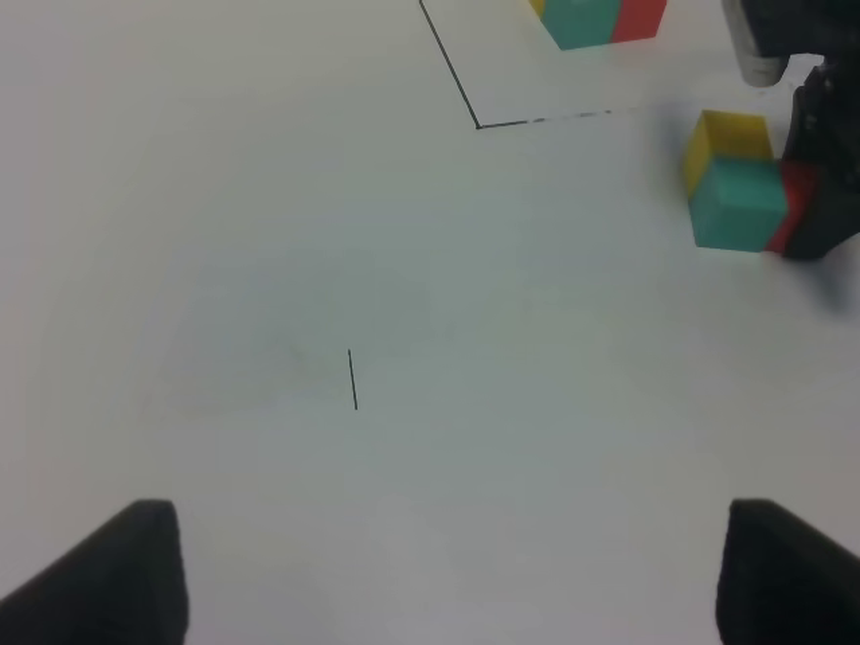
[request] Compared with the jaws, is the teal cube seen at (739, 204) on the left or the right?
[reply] Right, judging by the image.
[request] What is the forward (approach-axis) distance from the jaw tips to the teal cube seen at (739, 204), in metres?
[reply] Something like 0.350 m.
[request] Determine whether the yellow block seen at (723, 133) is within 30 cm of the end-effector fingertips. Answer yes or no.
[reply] no
